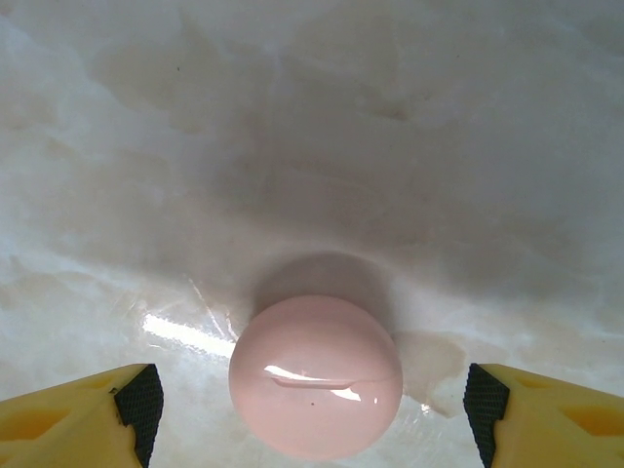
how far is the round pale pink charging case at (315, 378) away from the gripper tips Something like 0.5 centimeters.
